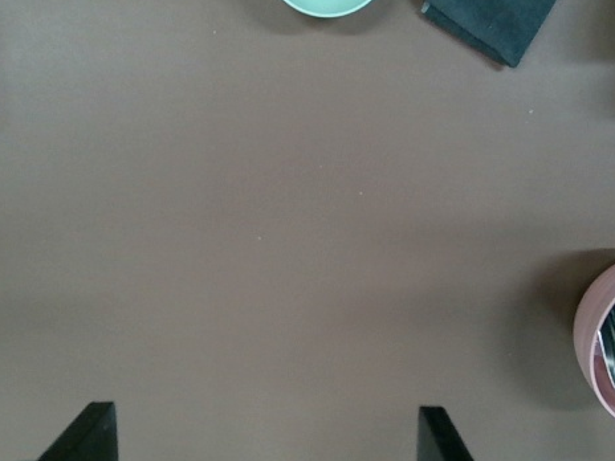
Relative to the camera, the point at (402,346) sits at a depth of 23.1 in.
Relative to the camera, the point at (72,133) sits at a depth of 20.3 in.
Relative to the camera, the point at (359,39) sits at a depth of 20.0 in.
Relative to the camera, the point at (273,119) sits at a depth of 20.6 in.
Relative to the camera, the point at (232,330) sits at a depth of 22.6 in.
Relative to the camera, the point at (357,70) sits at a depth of 20.3 in.
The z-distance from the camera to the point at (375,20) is 19.9 in.
